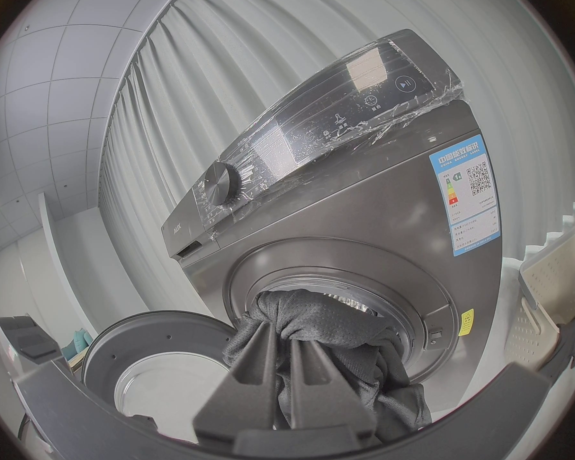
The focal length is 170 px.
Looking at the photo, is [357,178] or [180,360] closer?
[357,178]

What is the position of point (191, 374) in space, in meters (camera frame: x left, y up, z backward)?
(0.205, -0.316, -0.253)

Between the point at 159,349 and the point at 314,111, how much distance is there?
0.469 meters

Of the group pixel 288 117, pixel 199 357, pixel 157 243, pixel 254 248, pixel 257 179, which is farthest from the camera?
pixel 157 243

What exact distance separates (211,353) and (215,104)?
1.117 m

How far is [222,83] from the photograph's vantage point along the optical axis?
66.3cm

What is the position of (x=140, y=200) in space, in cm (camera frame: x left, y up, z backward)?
(152.3, 31.7, -134.8)

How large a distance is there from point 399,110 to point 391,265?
16.2 cm

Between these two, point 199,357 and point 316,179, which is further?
point 199,357

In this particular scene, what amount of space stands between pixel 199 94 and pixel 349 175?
1118mm

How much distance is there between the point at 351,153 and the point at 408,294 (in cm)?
18.8

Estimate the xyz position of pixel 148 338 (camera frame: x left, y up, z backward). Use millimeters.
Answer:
(273, -215, -227)

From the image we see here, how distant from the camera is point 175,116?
854mm

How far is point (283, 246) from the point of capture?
231 mm

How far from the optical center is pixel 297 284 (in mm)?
242

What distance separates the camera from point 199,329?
296 mm

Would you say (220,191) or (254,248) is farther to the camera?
(254,248)

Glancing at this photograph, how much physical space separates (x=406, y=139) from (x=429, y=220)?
84 mm

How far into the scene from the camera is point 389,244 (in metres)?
0.168

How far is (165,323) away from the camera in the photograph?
0.257 m

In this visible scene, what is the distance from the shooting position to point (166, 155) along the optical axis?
3.293ft

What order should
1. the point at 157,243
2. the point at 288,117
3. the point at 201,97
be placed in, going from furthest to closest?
1. the point at 157,243
2. the point at 201,97
3. the point at 288,117

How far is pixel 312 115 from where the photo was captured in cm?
14.9
